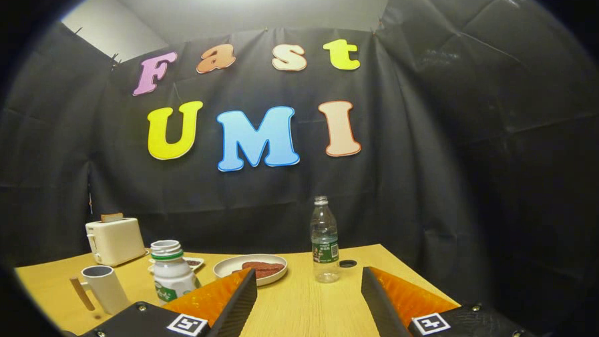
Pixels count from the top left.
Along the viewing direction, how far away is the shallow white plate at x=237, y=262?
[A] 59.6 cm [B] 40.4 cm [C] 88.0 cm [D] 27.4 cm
A
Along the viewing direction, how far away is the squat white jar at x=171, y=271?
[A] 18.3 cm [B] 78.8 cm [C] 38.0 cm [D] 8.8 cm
A
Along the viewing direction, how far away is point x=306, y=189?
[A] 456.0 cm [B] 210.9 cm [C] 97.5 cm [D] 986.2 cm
C
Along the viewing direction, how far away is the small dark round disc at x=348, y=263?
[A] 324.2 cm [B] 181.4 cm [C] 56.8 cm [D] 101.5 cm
C
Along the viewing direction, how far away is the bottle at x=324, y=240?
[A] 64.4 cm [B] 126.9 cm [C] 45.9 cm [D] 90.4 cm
C
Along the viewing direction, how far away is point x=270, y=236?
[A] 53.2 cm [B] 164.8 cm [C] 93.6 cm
C
